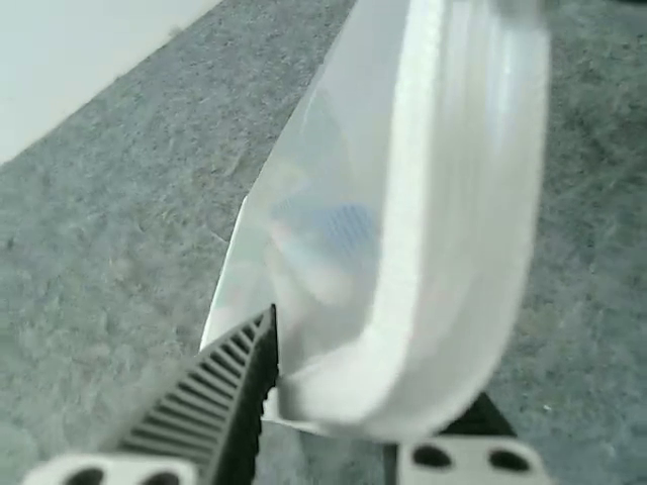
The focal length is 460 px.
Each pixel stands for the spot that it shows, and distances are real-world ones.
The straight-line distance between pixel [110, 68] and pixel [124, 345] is 0.254 meters.
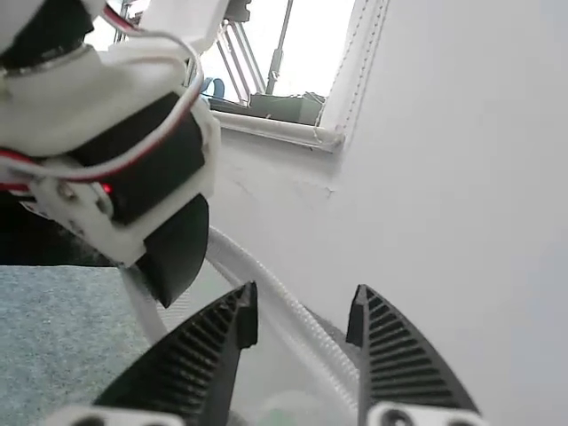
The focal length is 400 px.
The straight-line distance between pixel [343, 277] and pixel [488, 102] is 0.268 meters.
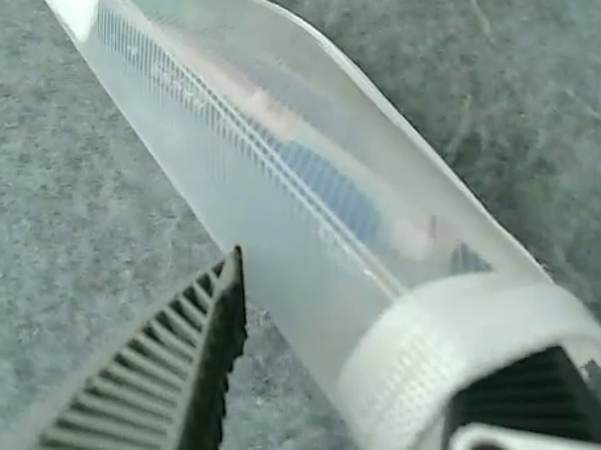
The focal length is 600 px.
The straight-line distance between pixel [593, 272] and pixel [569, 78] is 0.085 meters.
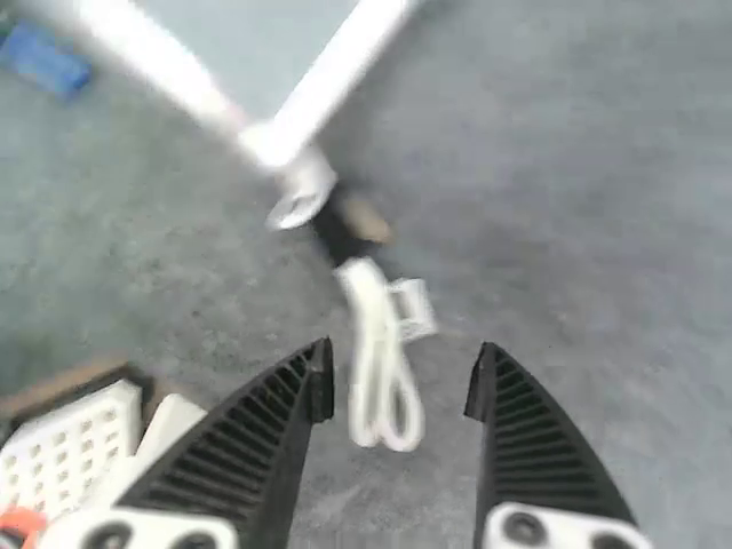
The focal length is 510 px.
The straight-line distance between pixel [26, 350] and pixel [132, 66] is 0.123 meters.
